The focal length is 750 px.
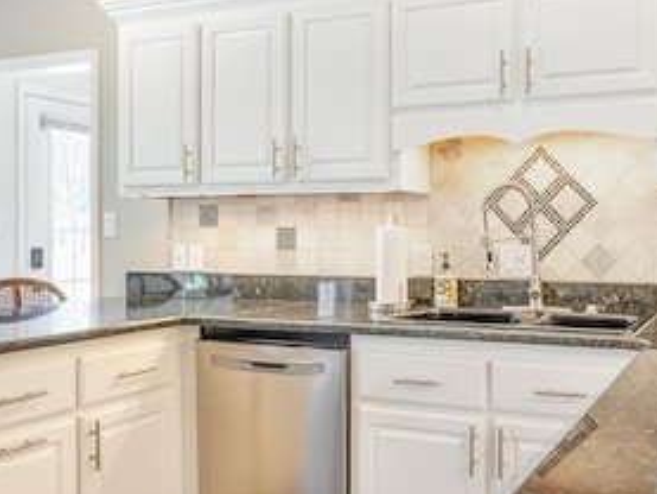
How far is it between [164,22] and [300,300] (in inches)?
49.6

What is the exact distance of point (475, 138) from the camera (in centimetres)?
284

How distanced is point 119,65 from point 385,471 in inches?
81.4

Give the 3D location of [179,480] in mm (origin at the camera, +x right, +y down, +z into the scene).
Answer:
(-512, 829, 2725)

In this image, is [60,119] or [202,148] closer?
[202,148]

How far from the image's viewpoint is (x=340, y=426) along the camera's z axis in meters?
2.41

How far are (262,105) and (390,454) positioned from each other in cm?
144

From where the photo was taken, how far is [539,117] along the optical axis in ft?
7.95

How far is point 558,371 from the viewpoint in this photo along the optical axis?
206 cm

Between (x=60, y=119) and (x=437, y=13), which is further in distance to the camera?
(x=60, y=119)

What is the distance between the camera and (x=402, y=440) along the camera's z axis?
91.0 inches

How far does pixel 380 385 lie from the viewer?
7.72 feet

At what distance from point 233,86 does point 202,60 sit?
190mm

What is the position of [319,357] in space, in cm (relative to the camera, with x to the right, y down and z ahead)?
(-2, 36, 245)

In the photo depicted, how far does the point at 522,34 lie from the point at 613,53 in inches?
12.3

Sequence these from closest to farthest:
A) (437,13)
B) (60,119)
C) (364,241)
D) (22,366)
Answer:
(22,366)
(437,13)
(364,241)
(60,119)

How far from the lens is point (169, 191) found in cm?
324

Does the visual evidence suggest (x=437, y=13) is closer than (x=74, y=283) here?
Yes

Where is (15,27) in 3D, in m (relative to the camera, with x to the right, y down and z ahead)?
(-1.53, -1.09, 4.06)

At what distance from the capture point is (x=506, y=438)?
2.14 m

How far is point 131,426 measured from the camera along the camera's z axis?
8.30 feet

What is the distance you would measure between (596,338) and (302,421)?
1.01 m

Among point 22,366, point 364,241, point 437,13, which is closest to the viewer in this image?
point 22,366
